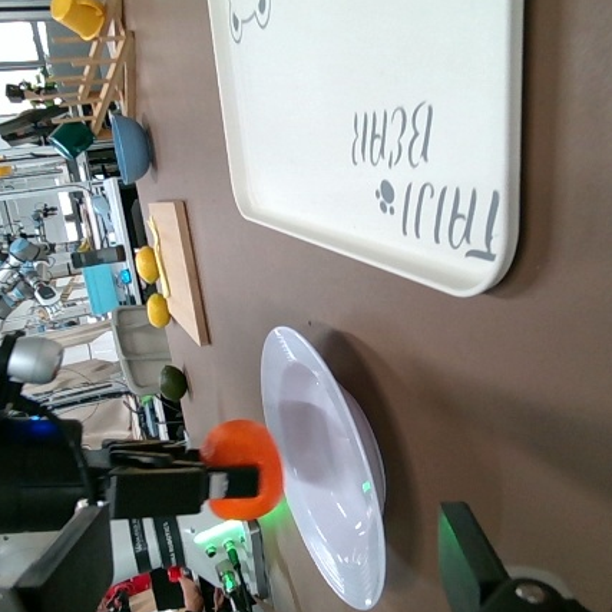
How far apart are the jaw tips and the plate at column 317, row 424? I need it in mm. Leave out the unit.
Answer:
314
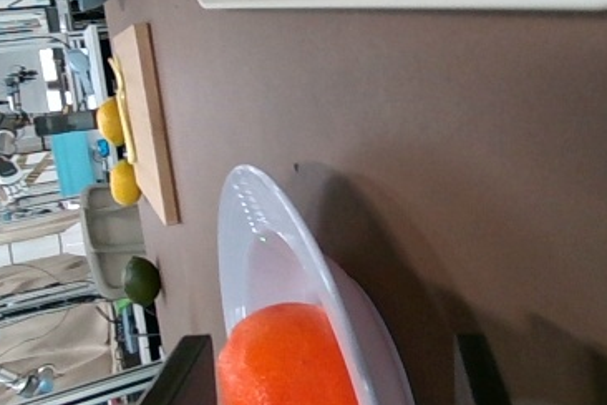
How far apart are the jaw tips and the plate at column 274, row 263? I need it in mm. Leave out the unit.
Answer:
154
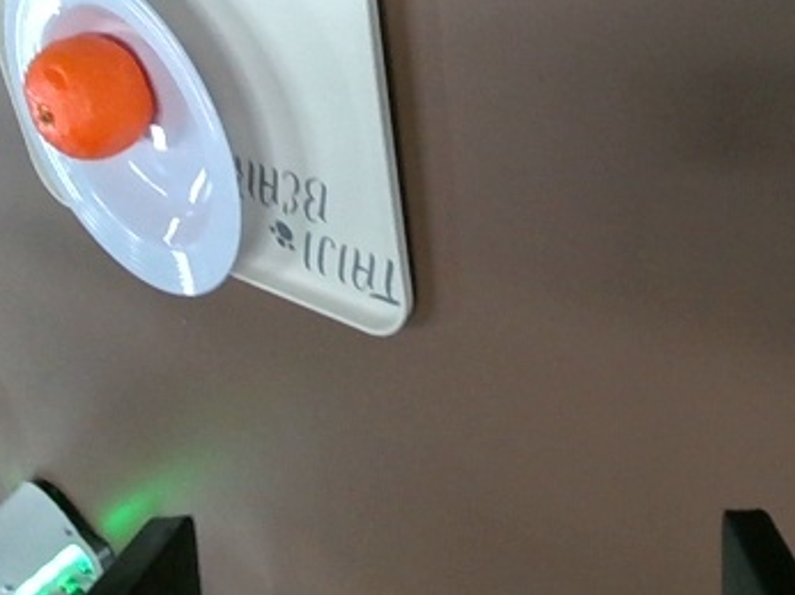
How far apart are the jaw tips and the orange at column 90, row 99? I need it in mm. Leave out the unit.
Answer:
445
